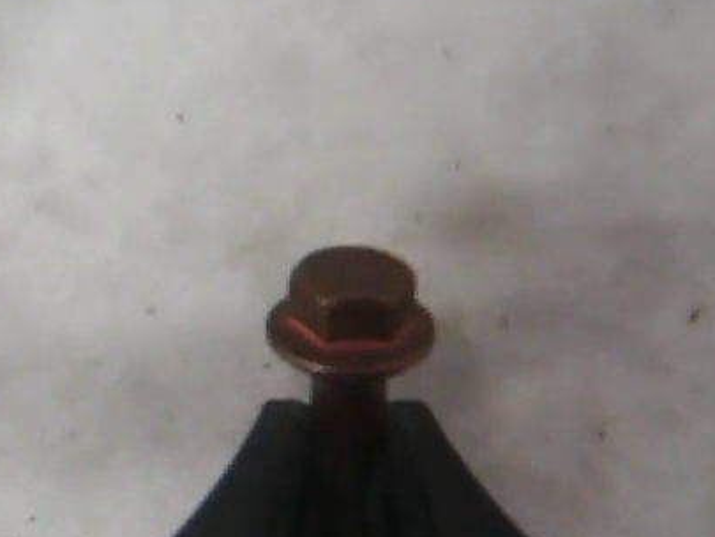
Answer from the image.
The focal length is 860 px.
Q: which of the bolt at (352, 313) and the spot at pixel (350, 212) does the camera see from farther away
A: the spot at pixel (350, 212)
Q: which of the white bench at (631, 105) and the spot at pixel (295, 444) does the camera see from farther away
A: the white bench at (631, 105)
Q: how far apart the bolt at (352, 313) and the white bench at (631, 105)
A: about 6.9cm
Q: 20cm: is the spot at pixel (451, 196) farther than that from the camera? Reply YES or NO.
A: NO
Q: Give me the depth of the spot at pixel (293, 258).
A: about 14.5cm
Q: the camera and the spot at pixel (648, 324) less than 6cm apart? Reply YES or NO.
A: NO
